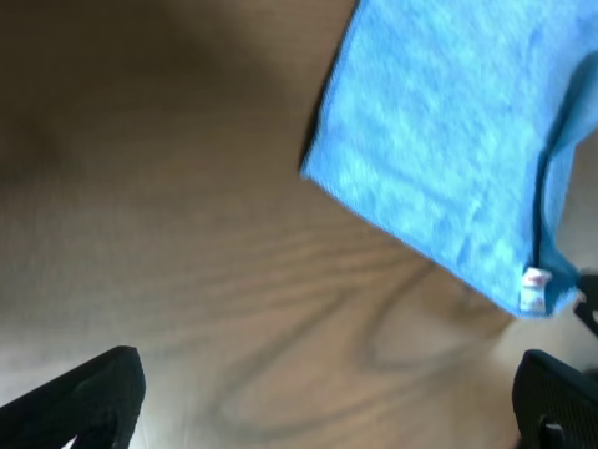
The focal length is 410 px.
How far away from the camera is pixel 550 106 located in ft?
1.097

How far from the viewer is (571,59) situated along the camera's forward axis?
1.145 feet

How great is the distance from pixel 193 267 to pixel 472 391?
25.0cm

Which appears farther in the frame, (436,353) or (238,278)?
(436,353)

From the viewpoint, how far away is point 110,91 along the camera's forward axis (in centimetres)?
16.1

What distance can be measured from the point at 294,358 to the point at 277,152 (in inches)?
4.27

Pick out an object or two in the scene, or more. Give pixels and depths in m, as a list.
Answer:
- small white tag (533, 287): 0.323 m

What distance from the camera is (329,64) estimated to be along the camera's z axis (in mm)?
215

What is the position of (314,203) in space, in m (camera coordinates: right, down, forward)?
(0.009, -0.011, 0.216)

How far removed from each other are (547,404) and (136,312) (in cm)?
15.1

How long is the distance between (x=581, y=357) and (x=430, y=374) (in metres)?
0.256

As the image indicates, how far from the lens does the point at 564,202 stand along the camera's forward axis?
0.369m

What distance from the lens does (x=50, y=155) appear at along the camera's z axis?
152 mm

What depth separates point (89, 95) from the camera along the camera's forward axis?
157 millimetres

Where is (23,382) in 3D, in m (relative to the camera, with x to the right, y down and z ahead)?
(-0.101, 0.058, 0.153)

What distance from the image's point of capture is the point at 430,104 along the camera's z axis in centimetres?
25.5

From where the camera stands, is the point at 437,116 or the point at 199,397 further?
the point at 437,116

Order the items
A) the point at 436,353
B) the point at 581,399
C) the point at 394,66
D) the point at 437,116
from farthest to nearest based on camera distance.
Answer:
the point at 436,353, the point at 437,116, the point at 394,66, the point at 581,399
